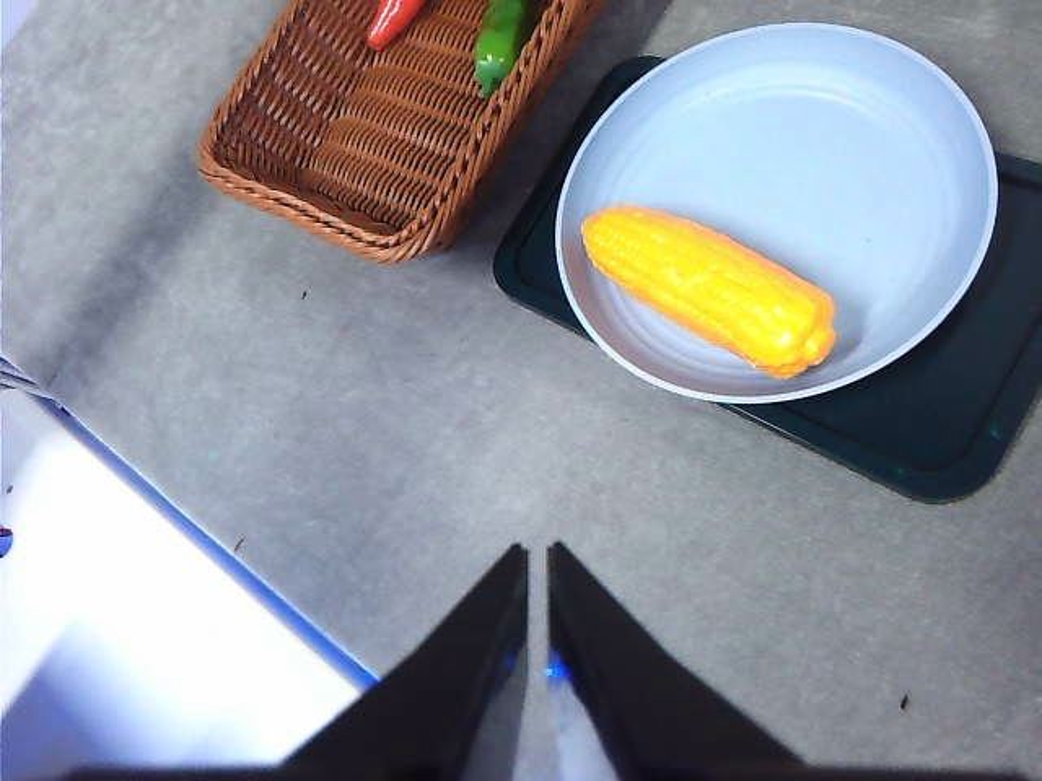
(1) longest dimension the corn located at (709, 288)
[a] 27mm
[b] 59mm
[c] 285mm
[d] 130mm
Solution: d
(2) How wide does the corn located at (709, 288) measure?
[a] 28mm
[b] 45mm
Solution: b
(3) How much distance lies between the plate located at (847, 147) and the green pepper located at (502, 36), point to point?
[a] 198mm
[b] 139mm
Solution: a
